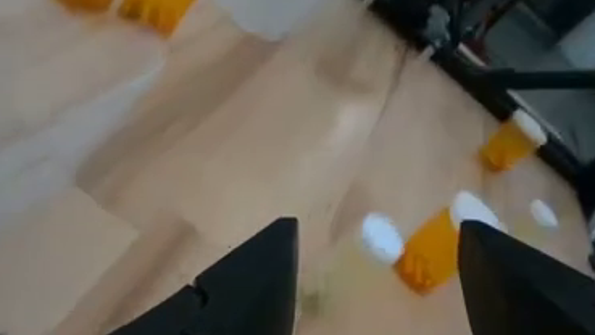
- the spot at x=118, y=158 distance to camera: 0.283 metres.
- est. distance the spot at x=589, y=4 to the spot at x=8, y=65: 5.230 metres.
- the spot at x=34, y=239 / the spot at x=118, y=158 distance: 0.066 metres.
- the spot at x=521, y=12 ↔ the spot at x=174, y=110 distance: 5.126 metres.
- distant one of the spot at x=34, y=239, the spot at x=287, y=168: The spot at x=287, y=168.
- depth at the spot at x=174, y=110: 0.333 metres.
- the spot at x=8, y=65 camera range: 0.279 metres.
